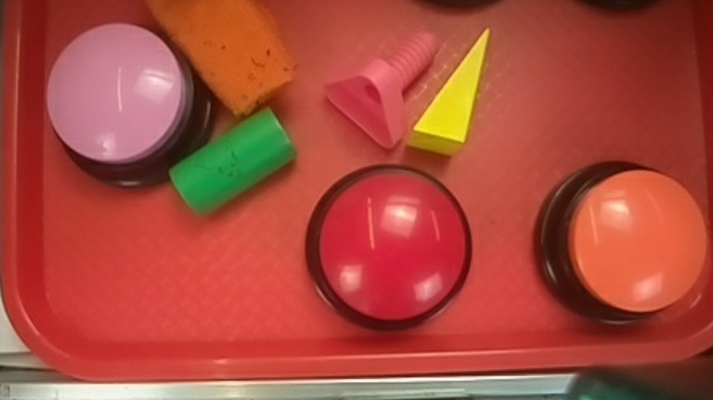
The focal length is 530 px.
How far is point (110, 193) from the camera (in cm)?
28.5
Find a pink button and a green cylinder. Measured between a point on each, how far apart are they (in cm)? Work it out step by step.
Pink button: at (119, 98), depth ≈ 25.8 cm
Green cylinder: at (232, 161), depth ≈ 26.6 cm
Offset across the image ≈ 6.3 cm
Depth offset = 26.6 - 25.8 = 0.8 cm
Straight-line distance = √(offset across the image² + depth offset²) = √(6.3² + 0.8²) = 6.4 cm
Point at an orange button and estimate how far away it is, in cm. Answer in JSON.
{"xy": [630, 243], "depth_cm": 25.9}
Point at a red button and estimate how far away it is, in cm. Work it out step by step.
Location: (389, 244)
Opposite edges: (305, 248), (471, 248)
Size in pixels = 471 - 305 = 166 px
Real size ≈ 8.5 cm
Distance from the camera = focal length · real size / size in pixels = 530 · 8.5 / 166 = 27.1 cm
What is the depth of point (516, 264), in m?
0.289
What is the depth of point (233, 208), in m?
0.286
